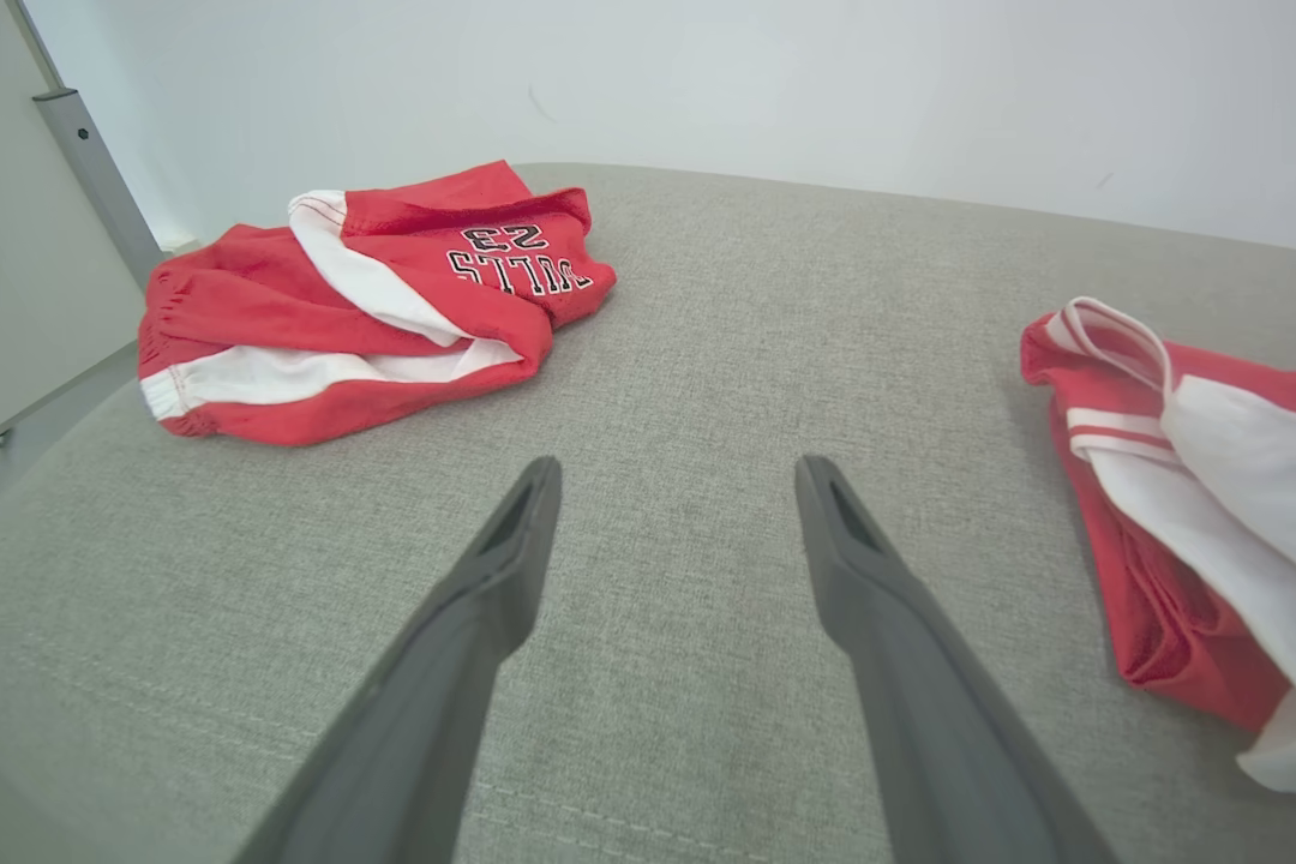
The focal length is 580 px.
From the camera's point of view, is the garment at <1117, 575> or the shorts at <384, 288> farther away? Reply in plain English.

Of the shorts at <384, 288> and the garment at <1117, 575>, the camera is farther from the shorts.

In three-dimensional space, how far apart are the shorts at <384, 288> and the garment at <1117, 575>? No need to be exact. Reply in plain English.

A string stretched from the shorts at <384, 288> to the garment at <1117, 575> would measure 28 cm.

